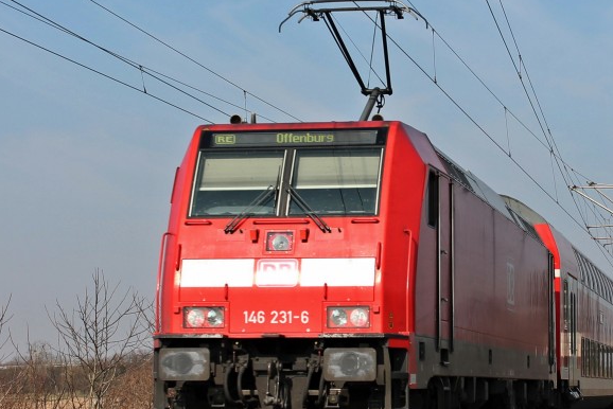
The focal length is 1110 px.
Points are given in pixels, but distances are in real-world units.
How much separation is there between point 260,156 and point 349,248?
1.56 metres

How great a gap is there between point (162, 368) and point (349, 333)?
74.8 inches

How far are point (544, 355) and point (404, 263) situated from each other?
937 centimetres

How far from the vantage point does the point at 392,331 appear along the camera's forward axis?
11.0 m

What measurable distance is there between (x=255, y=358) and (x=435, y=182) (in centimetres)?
301

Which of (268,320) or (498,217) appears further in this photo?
(498,217)

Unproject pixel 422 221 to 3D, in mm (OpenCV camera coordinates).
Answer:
(1263, 191, 12014)

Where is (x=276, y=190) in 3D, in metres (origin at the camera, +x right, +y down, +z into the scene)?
(-0.32, -0.15, 11.80)

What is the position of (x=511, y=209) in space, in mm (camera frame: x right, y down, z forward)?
(3427, 82, 18380)

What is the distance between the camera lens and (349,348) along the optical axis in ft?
35.9

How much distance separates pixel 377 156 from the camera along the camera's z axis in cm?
1168

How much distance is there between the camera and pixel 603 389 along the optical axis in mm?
26809

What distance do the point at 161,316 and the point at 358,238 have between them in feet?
7.38

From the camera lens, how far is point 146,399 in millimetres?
22094

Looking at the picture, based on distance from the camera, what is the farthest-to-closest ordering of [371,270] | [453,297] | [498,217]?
[498,217]
[453,297]
[371,270]

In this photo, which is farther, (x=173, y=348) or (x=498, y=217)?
(x=498, y=217)

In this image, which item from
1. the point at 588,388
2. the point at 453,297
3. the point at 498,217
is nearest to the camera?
the point at 453,297

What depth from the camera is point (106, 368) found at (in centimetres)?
2117

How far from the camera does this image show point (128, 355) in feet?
71.0

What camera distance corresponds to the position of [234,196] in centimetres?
1190

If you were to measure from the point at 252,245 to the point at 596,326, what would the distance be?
53.6 ft

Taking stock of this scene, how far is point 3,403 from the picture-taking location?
63.2 feet
